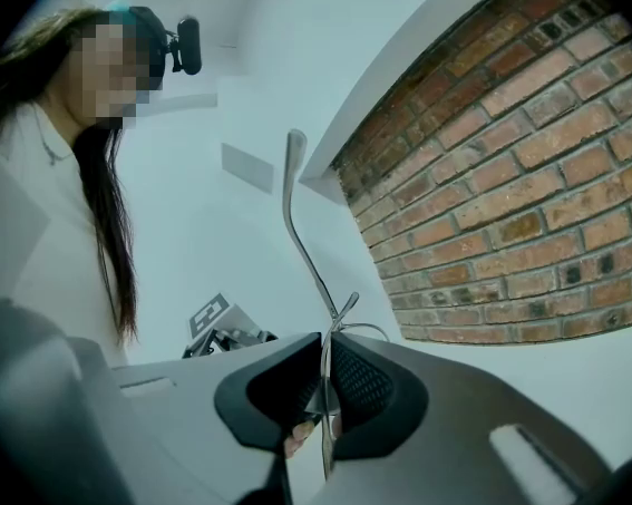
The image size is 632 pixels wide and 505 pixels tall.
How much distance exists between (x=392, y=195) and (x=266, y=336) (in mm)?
453

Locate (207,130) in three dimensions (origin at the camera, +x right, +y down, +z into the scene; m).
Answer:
(-0.471, -0.514, 0.566)

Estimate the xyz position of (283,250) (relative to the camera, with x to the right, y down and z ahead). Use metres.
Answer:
(-0.099, -0.007, 0.513)

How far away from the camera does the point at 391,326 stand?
529mm

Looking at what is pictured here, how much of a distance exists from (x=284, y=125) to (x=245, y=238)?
0.383 meters

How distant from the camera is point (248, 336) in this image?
0.169 meters

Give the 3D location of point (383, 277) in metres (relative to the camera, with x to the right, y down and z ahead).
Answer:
(0.233, 0.085, 0.544)

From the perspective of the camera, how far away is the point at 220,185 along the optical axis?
519 mm

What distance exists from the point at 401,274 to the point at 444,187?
27.8 centimetres

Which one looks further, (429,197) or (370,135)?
(370,135)

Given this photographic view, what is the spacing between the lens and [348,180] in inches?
22.42

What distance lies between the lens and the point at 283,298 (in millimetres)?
476

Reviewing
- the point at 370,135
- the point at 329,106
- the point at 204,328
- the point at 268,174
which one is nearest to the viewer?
the point at 204,328

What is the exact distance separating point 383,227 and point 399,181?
0.491 ft

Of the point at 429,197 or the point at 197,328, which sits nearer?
the point at 197,328

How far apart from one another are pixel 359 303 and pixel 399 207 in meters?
0.322

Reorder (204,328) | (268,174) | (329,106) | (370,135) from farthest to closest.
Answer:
(268,174), (370,135), (329,106), (204,328)

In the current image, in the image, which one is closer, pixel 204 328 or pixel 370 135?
pixel 204 328

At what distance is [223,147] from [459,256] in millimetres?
803

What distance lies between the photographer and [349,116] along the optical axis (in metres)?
0.347

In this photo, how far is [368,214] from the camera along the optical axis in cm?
53.5

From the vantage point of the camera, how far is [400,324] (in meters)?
0.523

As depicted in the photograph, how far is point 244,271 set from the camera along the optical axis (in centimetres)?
46.8
